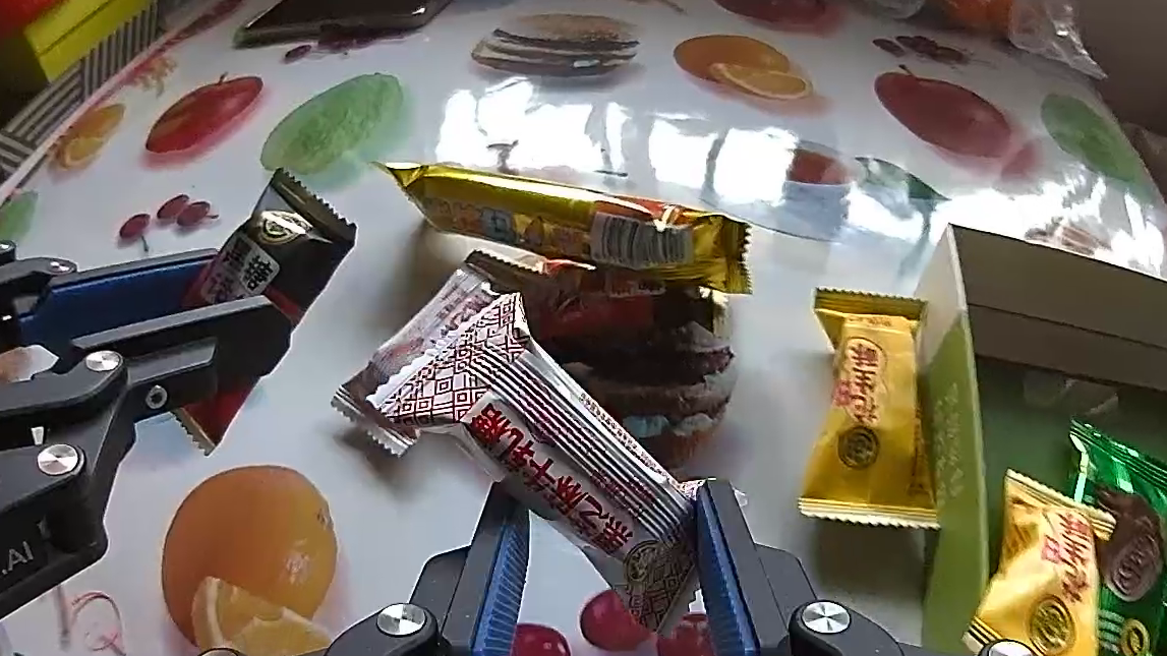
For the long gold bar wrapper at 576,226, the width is 0.9 in.
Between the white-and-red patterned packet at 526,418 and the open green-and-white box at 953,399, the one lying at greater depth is the open green-and-white box.
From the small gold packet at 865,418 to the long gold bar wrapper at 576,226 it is 3.9 in.
